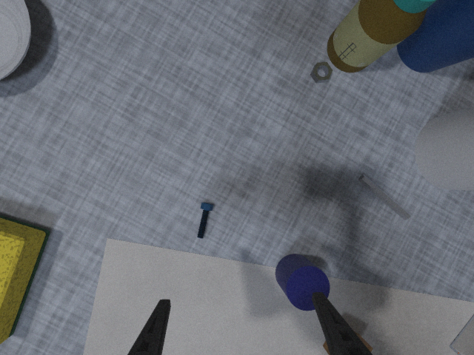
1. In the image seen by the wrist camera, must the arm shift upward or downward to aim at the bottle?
up
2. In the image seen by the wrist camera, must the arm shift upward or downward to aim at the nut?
up
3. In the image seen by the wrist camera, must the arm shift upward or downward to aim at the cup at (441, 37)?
up
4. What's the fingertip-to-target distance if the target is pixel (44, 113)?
23.6 cm
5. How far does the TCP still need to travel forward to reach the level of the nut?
18.6 cm
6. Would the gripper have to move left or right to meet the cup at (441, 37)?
right
